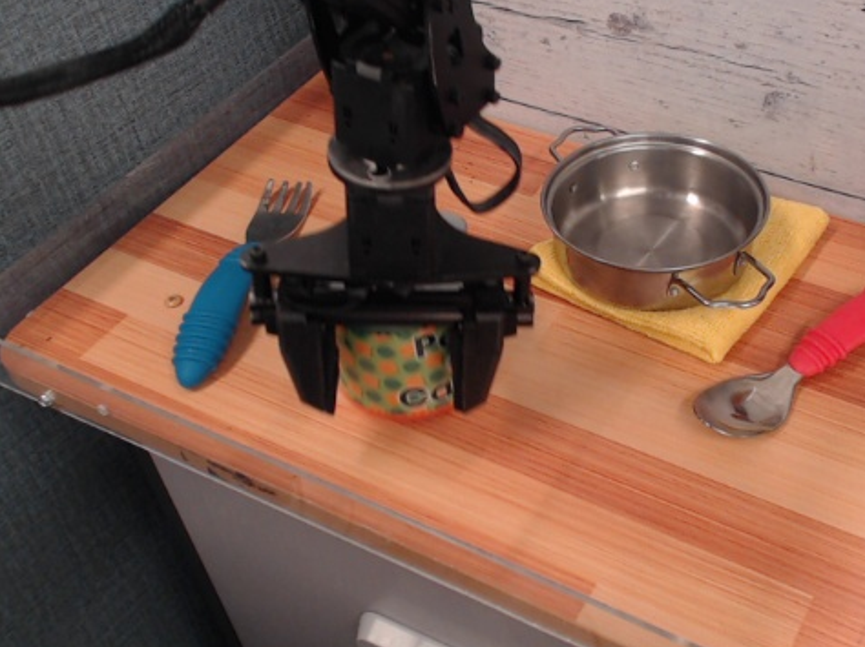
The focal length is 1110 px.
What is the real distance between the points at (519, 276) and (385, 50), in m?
0.096
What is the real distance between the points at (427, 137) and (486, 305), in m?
0.071
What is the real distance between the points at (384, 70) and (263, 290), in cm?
10.2
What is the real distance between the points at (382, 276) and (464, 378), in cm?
5.5
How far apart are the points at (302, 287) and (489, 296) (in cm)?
6.6
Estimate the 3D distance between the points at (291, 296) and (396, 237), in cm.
4.8
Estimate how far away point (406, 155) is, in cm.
34.4
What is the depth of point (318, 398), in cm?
41.2
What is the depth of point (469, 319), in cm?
39.5
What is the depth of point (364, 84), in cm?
33.4
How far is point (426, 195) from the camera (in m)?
0.360
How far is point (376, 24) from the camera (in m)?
0.350
